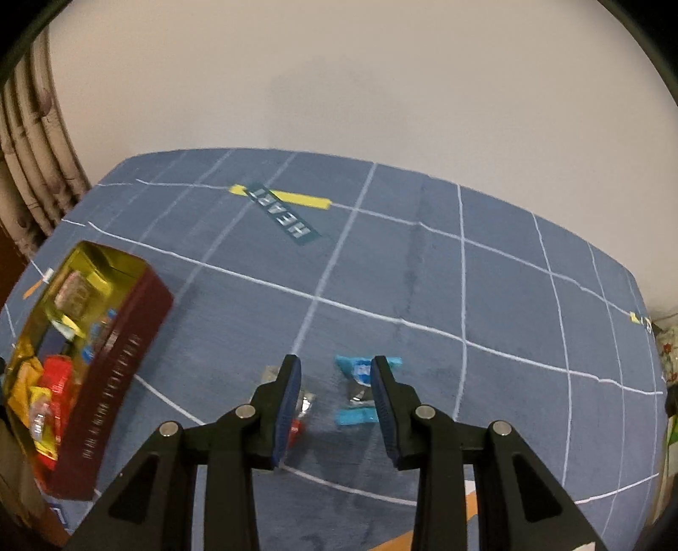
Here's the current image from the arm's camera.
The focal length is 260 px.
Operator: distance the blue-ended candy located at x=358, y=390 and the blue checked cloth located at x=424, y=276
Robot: approximately 11.8 cm
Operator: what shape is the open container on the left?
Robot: a rectangular box
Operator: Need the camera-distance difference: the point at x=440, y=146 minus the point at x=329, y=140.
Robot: approximately -5.0 cm
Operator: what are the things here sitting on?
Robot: they're on a table covered in a blue cloth with white grid lines.
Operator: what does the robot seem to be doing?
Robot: probably picking up wrapped snacks and boxing them
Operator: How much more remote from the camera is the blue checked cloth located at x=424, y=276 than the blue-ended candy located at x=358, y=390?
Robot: approximately 5.8 cm
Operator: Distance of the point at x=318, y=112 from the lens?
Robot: approximately 30.7 cm
